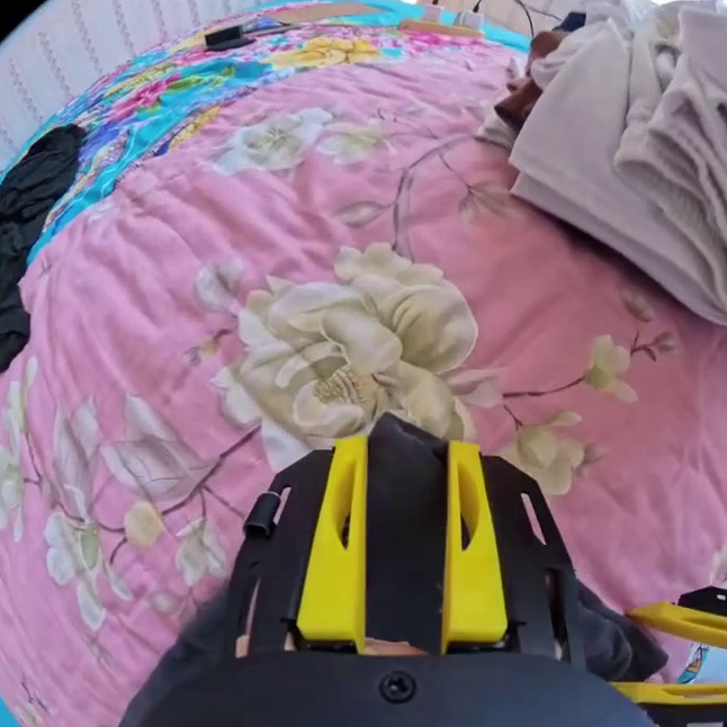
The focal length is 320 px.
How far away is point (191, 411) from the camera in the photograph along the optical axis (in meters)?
0.191

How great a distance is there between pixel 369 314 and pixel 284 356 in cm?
6.1

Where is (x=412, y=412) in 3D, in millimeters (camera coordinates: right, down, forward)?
(29, 29, 188)

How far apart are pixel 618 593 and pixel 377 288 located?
0.900ft

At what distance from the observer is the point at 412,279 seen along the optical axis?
217 millimetres

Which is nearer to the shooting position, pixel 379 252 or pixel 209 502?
pixel 209 502

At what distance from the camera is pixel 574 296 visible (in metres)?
0.211

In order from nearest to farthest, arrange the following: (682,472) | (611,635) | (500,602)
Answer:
(500,602)
(611,635)
(682,472)

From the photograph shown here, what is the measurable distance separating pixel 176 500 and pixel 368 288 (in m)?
0.187

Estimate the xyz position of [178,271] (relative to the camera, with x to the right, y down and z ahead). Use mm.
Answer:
(-141, -75, 222)

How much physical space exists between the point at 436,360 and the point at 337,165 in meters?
0.193

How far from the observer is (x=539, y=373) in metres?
0.188

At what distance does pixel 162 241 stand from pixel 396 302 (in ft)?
0.657

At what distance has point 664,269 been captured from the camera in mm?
175

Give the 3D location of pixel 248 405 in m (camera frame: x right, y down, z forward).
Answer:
(-0.073, 0.024, 0.193)

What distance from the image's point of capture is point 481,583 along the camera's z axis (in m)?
0.056

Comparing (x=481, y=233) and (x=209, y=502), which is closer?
(x=209, y=502)

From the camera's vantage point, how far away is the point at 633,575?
132 millimetres

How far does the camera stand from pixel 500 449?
0.173 metres

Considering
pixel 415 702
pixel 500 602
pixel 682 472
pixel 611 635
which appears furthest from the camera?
pixel 682 472

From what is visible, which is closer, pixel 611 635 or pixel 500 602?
pixel 500 602

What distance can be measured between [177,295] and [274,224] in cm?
8.7

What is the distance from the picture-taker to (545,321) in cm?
20.3
